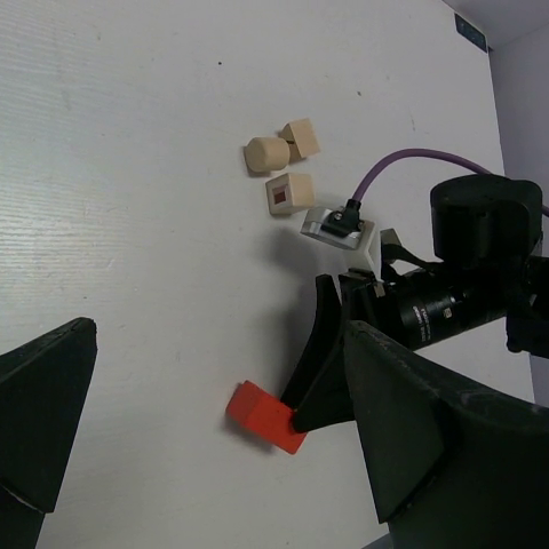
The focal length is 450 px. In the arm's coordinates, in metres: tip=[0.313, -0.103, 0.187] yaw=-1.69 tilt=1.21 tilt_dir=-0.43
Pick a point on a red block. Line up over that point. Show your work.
Red block: pixel (254, 408)
Going straight down, the gripper lands at: (55, 350)
Gap right in the picture ≈ 0.141 m
Gap up in the picture ≈ -0.040 m
Picture right, in the arm's axes = (cos(yaw), sin(yaw)) = (cos(-1.69), sin(-1.69)) = (-0.119, -0.993)
Picture up, in the arm's axes = (-sin(yaw), cos(yaw)) = (0.993, -0.119)
Move = gap right * picture right + gap up * picture up = 0.141 * (-0.119, -0.993) + (-0.040) * (0.993, -0.119) = (-0.056, -0.135) m
New position = tip + move = (0.313, -0.103) + (-0.056, -0.135) = (0.257, -0.238) m
Length of the move = sqrt((-0.056)^2 + (-0.135)^2) = 0.146 m
Lined up to begin with (within 0.02 m)? 0.146 >= 0.02, so no
